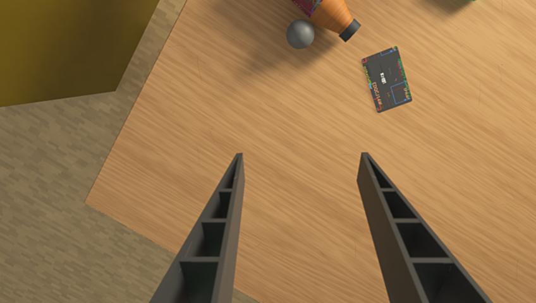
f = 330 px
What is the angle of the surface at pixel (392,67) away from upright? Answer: 90°
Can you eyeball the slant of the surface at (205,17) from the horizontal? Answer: 0°
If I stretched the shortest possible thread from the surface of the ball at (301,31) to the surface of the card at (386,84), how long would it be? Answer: 8.0 centimeters
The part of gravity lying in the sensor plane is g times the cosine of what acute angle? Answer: 75°
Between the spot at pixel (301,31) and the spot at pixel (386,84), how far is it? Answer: 15.3 centimeters
